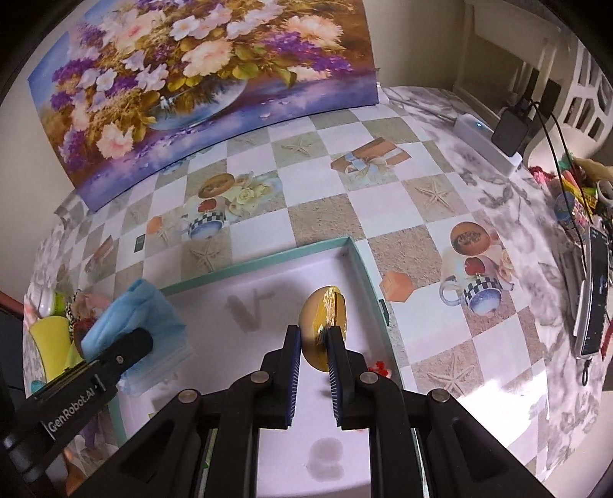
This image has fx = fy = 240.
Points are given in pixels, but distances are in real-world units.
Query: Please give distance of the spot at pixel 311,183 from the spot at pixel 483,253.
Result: 20.3 cm
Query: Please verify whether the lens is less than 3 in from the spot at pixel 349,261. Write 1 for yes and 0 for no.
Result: 0
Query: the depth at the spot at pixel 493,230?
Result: 20.3 cm
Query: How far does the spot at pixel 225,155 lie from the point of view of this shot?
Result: 29.5 cm
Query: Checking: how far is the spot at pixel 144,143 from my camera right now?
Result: 27.0 cm
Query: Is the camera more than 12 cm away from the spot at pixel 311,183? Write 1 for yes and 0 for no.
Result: 1
